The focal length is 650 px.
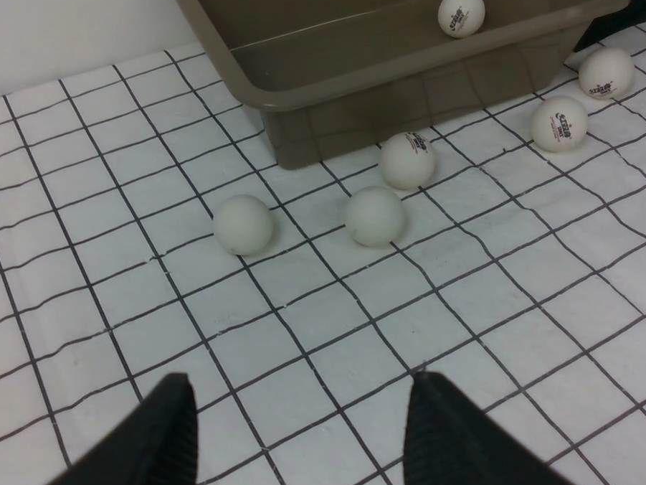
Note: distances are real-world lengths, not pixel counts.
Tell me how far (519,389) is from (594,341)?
0.060 meters

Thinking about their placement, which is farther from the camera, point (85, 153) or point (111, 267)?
point (85, 153)

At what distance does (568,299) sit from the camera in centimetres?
41.6

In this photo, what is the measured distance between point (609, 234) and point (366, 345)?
0.190 meters

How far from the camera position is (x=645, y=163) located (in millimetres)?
497

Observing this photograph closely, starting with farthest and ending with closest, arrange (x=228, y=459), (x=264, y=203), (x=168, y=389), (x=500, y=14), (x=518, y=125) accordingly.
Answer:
1. (x=500, y=14)
2. (x=518, y=125)
3. (x=264, y=203)
4. (x=228, y=459)
5. (x=168, y=389)

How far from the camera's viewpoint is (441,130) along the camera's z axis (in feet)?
1.710

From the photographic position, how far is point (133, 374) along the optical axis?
0.377 meters

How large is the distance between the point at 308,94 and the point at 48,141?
0.773 feet

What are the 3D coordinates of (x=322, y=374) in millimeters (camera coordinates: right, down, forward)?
(0, 78, 379)

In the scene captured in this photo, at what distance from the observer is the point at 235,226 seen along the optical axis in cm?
41.8

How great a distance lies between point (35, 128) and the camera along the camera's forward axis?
52.0 cm

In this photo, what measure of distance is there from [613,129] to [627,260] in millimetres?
134

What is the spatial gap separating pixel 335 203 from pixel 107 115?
0.212m

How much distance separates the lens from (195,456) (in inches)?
4.45

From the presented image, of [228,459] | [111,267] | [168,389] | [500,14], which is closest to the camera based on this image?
[168,389]

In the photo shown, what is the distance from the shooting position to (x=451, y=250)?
441mm

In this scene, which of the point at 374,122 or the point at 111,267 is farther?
the point at 374,122

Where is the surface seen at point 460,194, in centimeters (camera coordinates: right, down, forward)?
(9.9, -3.5, 47.6)

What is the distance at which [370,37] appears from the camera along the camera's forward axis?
23.77 inches

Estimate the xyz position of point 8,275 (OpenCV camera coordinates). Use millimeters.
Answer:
(-210, 22, 423)

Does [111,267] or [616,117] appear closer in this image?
[111,267]

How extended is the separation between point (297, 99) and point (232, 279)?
0.123 m
